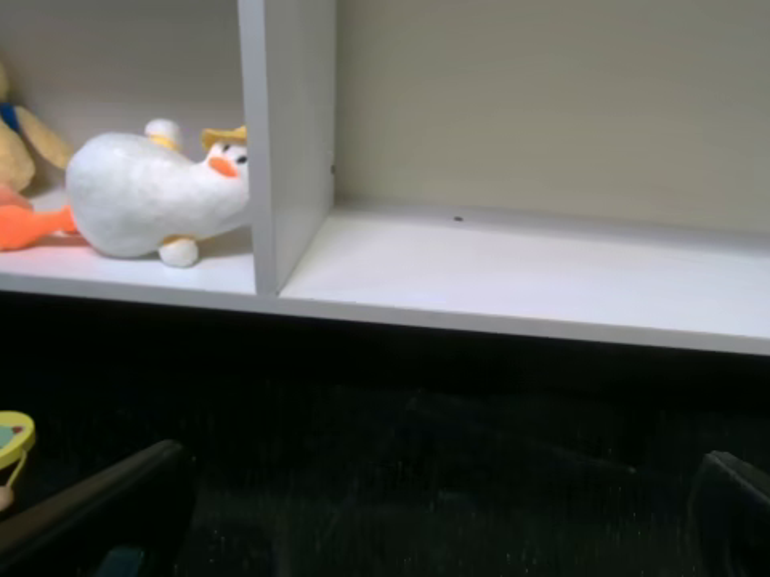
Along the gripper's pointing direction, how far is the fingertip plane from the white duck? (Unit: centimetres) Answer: roughly 21.5 cm
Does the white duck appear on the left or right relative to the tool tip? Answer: left
